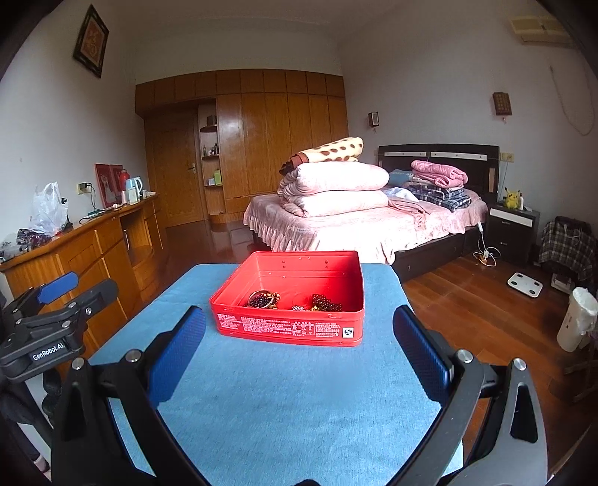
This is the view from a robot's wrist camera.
The open red metal tin @ [291, 329] has a depth from the camera of 1.1 feet.
The glossy dark wooden floor @ [228, 239] has a depth from the camera of 9.2 feet.
The surface at [272, 144] has a depth from the camera of 11.2 feet.
The surface at [229, 82] has a depth from the camera of 9.3 feet.
The surface at [233, 83] has a depth from the camera of 9.4 feet.
The surface at [169, 107] has a depth from the camera of 9.1 feet.
The range from the camera to the surface at [205, 191] is 11.5 feet.
The straight-line distance between the glossy dark wooden floor @ [228, 239] and the surface at [234, 215] is 2.8 feet.
